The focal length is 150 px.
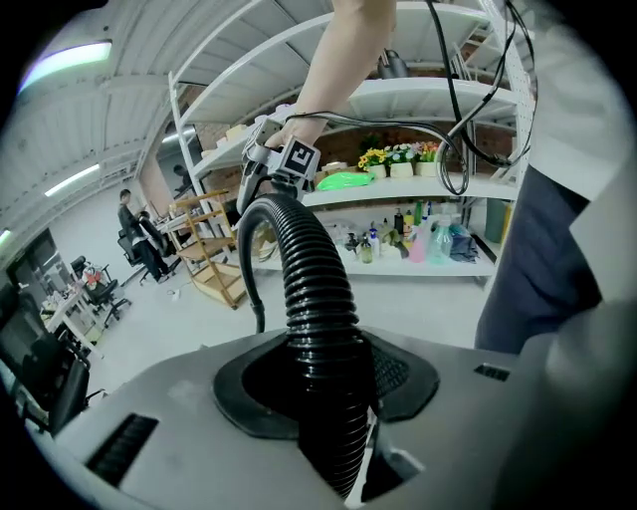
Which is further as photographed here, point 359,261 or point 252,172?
point 359,261

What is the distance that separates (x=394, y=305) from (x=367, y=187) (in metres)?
0.626

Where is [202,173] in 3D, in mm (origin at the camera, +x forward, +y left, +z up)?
(966, 995, 668)

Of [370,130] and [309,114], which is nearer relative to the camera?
[309,114]

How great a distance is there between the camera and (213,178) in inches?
62.75

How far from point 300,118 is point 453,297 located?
3.395 ft

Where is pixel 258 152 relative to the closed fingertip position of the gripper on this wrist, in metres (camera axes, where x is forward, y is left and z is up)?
(0.106, 0.117, 0.225)

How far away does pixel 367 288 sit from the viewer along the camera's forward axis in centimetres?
92.2

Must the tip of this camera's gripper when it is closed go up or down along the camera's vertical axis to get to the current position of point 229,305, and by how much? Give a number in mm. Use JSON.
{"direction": "down", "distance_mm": 314}

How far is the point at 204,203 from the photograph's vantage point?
3.236ft

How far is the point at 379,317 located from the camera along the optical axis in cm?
73.0

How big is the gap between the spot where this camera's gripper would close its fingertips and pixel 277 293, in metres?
1.027

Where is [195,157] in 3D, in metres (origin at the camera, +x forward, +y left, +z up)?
(1.008, 1.179, 0.896)

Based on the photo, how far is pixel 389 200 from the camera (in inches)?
46.21

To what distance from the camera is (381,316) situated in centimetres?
73.3

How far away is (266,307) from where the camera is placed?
37.56 inches

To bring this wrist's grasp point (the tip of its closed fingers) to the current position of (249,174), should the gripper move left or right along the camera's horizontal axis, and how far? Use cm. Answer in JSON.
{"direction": "left", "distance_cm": 14.6}

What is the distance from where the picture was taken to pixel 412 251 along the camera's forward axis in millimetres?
755

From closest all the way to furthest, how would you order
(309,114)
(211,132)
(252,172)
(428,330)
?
(309,114)
(252,172)
(428,330)
(211,132)

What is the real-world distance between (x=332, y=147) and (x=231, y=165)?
0.971 meters

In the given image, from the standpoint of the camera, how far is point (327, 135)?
3.378 feet

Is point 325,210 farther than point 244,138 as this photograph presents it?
Yes

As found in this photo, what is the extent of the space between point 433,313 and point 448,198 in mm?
935

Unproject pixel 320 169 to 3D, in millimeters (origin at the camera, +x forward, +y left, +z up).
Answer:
(1081, 14, 656)

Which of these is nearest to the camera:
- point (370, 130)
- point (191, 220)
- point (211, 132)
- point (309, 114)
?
point (309, 114)

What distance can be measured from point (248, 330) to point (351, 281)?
0.735 m

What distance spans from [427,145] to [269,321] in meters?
1.309
